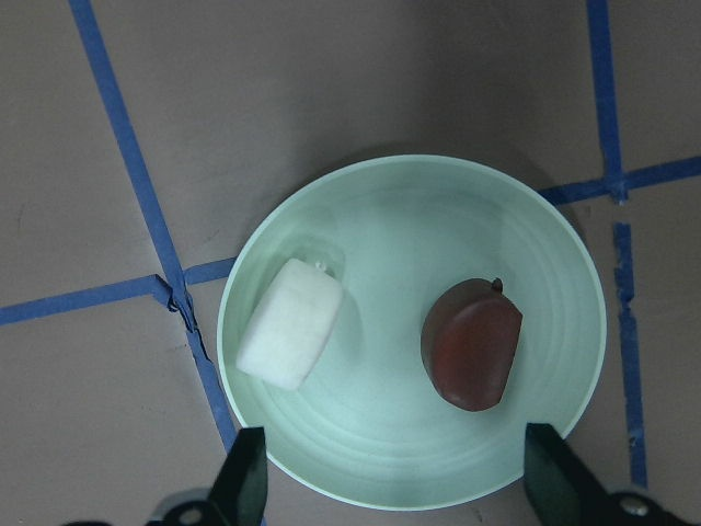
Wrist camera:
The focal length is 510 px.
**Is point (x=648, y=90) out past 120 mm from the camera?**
Yes

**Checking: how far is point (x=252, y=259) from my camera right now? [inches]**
9.8 in

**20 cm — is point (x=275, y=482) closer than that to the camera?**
No

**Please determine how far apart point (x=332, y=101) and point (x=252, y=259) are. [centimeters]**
8.7 cm

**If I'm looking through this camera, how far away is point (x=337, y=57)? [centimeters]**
24.5 cm

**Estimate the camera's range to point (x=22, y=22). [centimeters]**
24.0 cm

